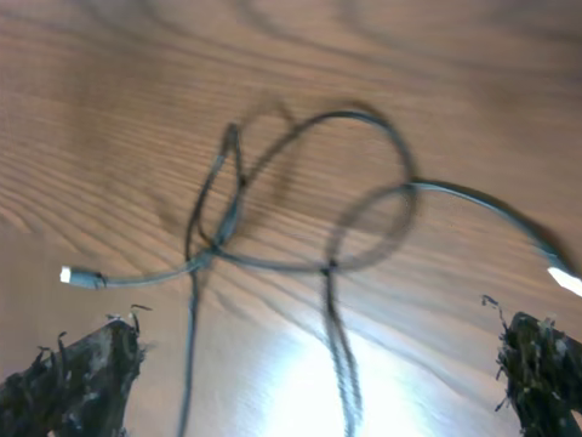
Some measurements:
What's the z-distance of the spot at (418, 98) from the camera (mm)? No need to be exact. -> Around 256 millimeters.
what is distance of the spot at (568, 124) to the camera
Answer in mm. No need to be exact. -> Around 219 millimeters.
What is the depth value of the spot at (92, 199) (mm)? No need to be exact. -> Around 386 millimeters.
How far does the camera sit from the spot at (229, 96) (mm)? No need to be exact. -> Around 320 millimeters.
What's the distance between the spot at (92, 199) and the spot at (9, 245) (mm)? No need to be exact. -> Around 138 millimeters.
